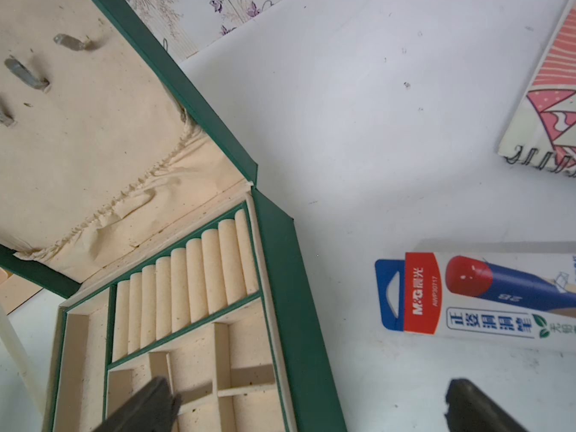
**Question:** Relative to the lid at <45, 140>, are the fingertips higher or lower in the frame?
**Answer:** Lower.

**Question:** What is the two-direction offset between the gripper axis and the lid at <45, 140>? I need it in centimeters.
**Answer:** Left 18.2 centimeters and up 5.0 centimeters.

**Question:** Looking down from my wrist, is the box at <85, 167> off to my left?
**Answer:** Yes.

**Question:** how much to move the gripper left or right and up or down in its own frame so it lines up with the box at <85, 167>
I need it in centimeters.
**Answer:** Left 16.6 centimeters and up 3.0 centimeters.

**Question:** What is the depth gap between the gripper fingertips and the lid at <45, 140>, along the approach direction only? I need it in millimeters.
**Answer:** ~141 millimeters.

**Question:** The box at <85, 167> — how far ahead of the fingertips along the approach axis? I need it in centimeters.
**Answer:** ~14.9 centimeters.

